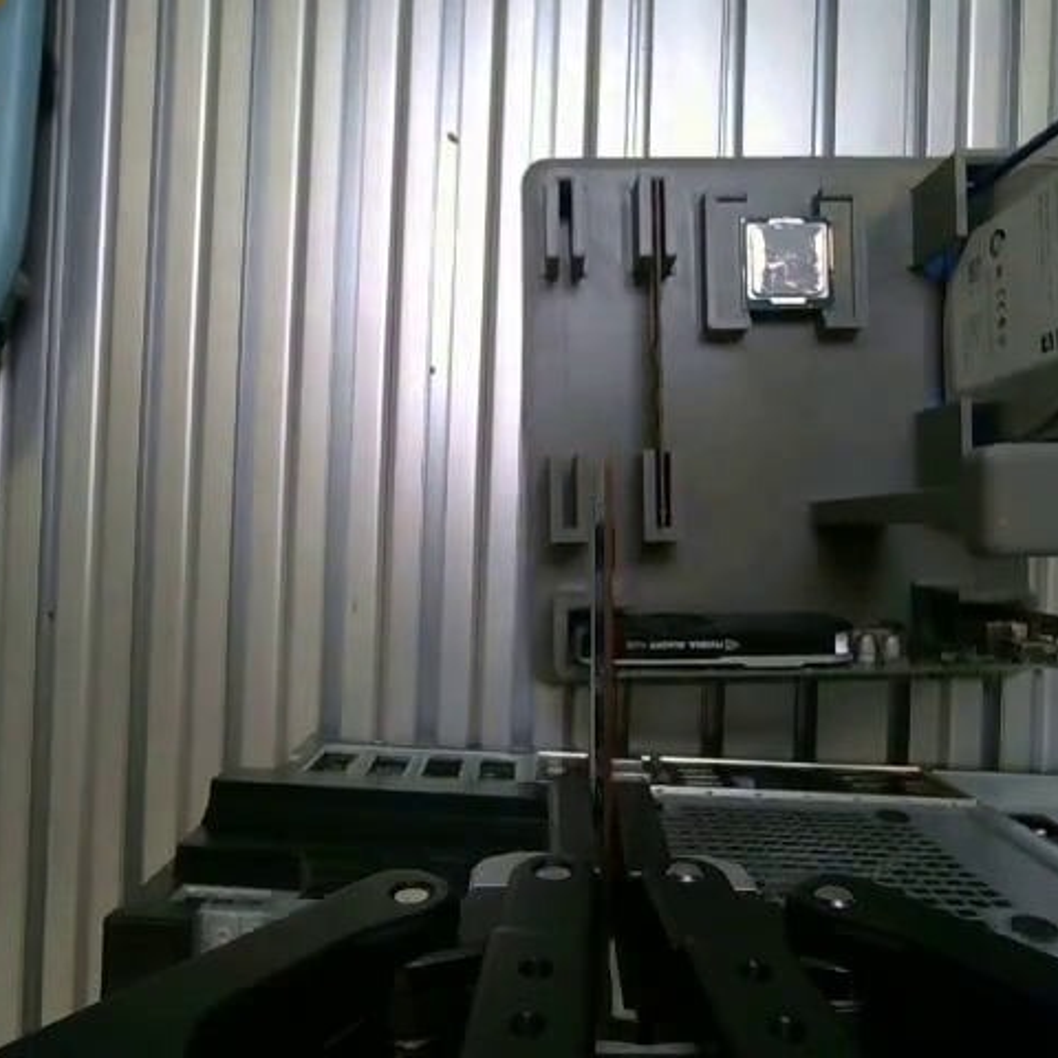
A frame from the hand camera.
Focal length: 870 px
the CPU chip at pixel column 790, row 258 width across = 3.5 centimeters.
